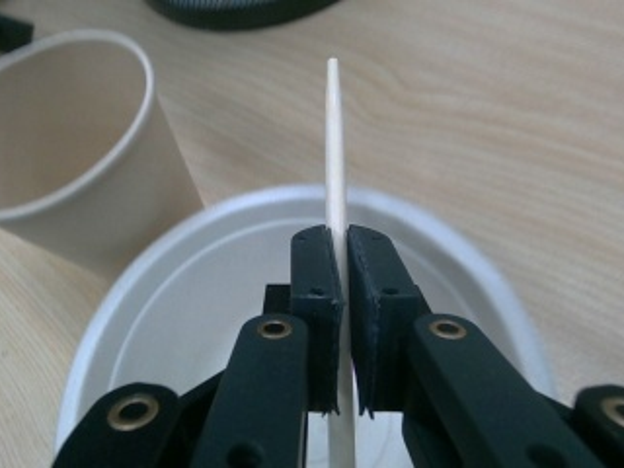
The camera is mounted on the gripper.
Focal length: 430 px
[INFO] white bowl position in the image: (494, 291)
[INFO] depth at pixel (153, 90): 12.5 cm.
